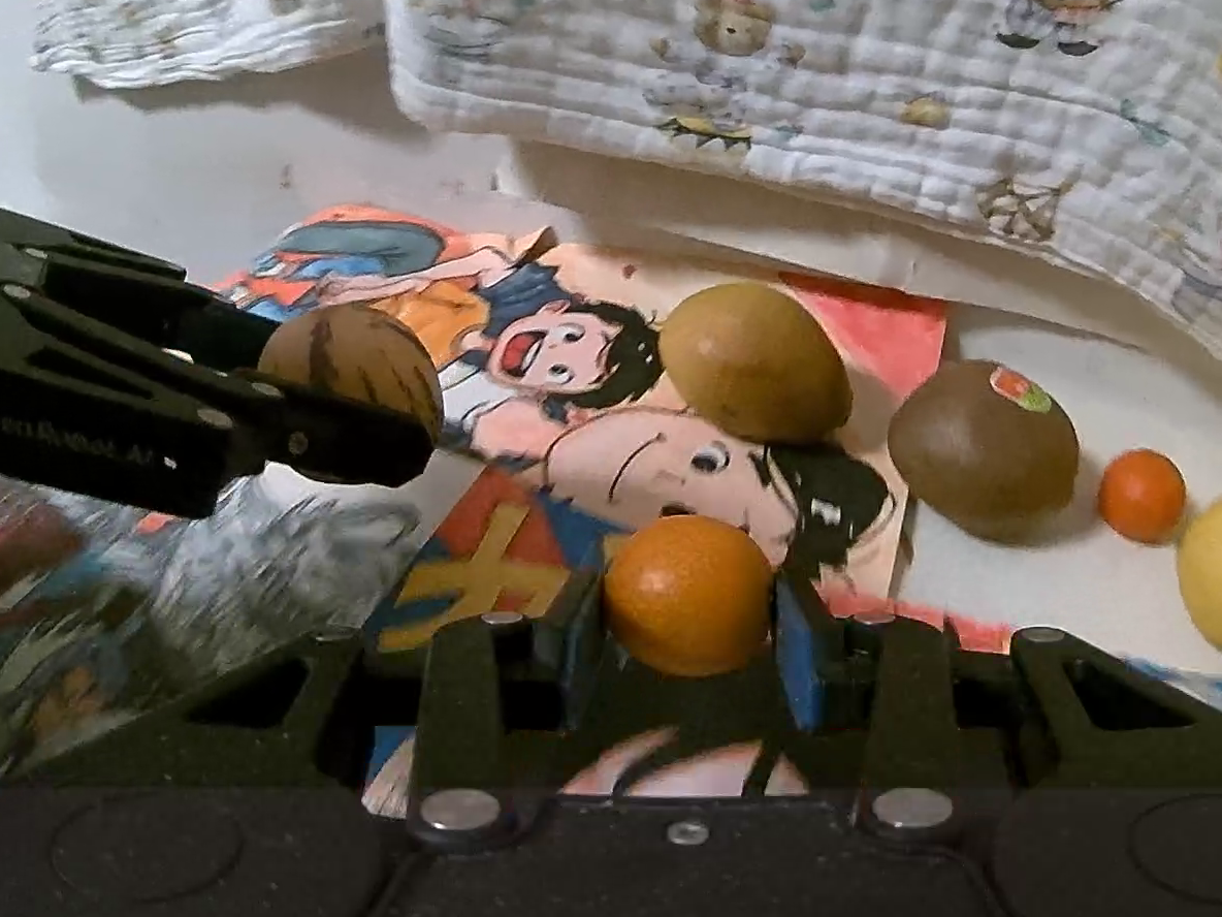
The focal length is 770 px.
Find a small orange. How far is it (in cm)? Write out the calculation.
Pixel: (687, 586)
Opposite edges: (681, 676), (692, 515)
Size in the image = sqrt((692 - 681)^2 + (676 - 515)^2) = 161 px
True size: about 3.0 cm
Depth = focal length * true size / size in the image = 770 * 3.0 / 161 = 14.3 cm
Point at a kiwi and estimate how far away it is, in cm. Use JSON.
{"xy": [979, 441], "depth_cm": 23.3}
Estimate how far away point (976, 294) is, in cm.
30.8
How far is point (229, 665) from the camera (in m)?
0.192
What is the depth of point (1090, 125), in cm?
23.8
